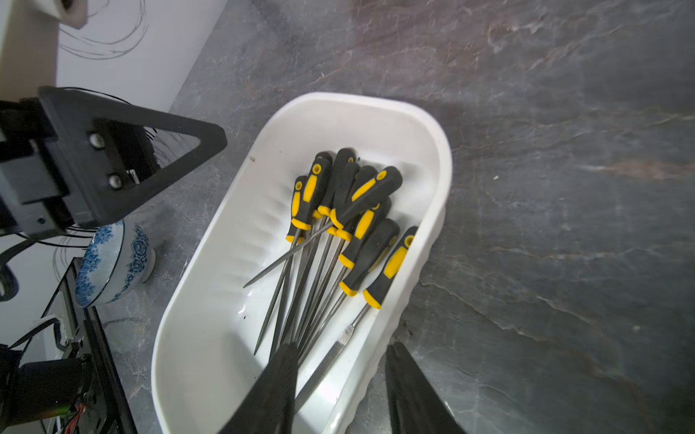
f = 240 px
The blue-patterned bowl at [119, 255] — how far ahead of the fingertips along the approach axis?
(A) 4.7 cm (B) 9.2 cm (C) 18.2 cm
C
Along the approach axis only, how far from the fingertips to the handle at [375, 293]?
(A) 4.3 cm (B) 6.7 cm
B
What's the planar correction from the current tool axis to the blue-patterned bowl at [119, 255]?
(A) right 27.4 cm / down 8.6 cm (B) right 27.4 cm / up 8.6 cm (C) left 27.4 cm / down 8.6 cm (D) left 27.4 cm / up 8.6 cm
C
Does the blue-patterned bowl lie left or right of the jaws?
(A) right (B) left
B
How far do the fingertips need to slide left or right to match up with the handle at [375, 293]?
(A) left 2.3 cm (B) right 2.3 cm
B
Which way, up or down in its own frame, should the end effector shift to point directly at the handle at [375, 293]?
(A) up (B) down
B
